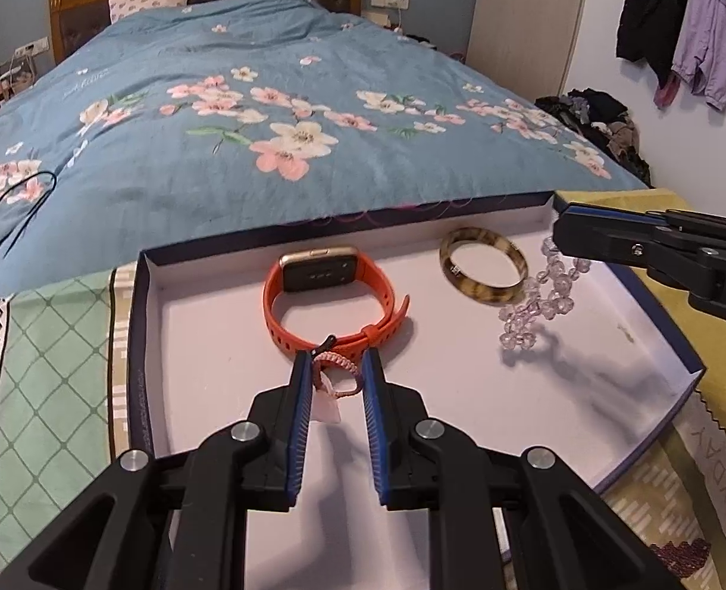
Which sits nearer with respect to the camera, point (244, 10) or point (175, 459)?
point (175, 459)

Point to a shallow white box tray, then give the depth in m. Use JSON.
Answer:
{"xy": [211, 335], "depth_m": 0.175}

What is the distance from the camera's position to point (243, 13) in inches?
47.85

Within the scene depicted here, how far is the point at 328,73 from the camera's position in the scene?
79.3 centimetres

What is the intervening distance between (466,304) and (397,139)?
0.385 m

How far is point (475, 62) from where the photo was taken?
208.8 centimetres

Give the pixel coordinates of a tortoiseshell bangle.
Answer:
(482,267)

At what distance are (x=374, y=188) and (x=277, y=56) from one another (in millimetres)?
778

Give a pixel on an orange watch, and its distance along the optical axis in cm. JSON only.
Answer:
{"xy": [331, 300], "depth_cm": 19.9}

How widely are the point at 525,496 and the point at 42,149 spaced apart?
867 mm

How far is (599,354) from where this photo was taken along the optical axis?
0.195 m

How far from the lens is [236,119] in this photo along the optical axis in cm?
44.3

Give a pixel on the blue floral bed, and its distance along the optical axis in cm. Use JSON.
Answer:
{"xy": [242, 121], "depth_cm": 44.6}

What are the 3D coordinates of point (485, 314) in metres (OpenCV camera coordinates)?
(0.072, 0.012, 0.206)

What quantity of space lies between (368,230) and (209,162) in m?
0.258

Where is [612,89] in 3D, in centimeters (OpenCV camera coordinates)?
(123.5, -94.5, 125.3)

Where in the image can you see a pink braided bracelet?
(340, 377)

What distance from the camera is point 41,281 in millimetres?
251

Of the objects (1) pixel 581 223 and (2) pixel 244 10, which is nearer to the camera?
(1) pixel 581 223

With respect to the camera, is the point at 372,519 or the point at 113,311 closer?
the point at 372,519

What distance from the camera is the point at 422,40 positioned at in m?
1.924

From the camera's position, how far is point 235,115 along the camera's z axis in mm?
457
